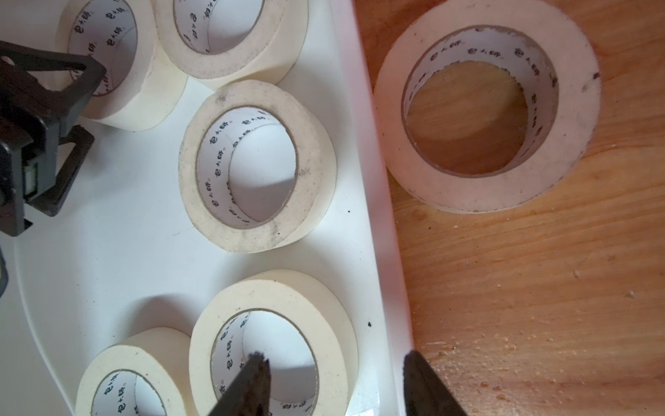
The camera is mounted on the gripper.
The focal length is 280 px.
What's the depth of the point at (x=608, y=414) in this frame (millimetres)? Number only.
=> 165
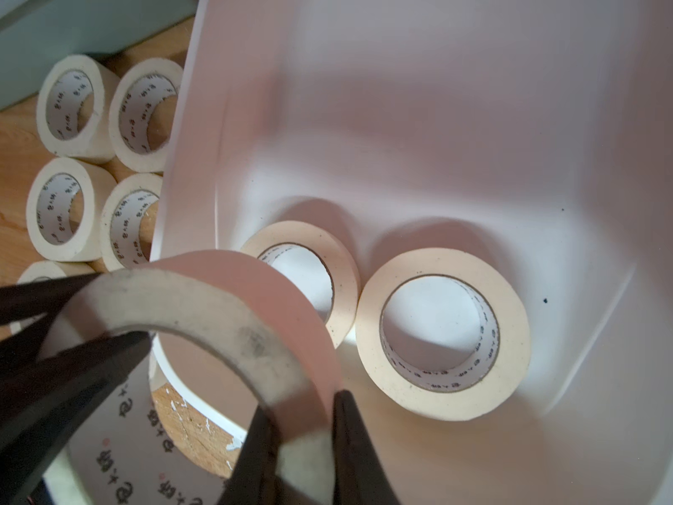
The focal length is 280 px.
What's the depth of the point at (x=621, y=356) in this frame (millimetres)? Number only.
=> 229
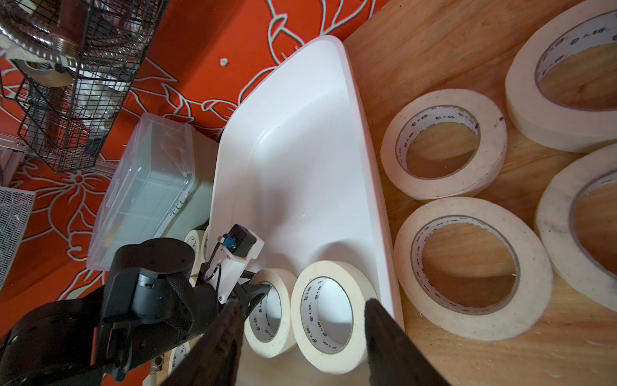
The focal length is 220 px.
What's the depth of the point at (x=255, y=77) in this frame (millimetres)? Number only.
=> 525
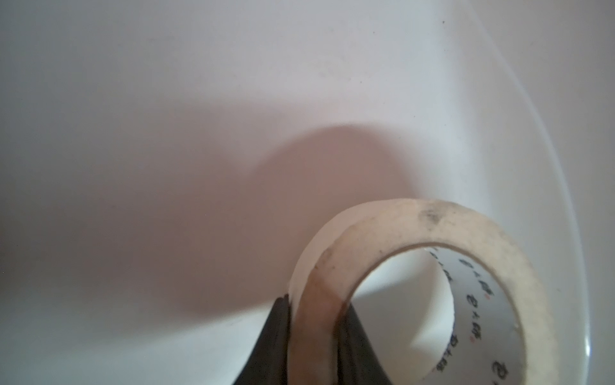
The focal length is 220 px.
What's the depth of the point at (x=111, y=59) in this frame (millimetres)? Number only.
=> 99
